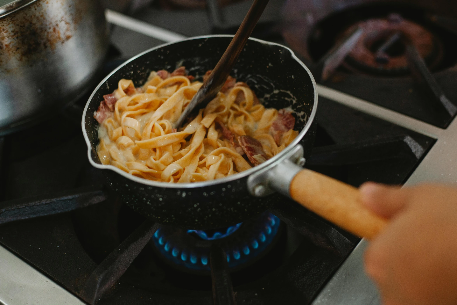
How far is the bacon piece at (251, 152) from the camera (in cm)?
69.6
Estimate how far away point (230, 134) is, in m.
0.734
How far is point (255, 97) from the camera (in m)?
0.778
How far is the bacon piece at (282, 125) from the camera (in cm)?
74.6
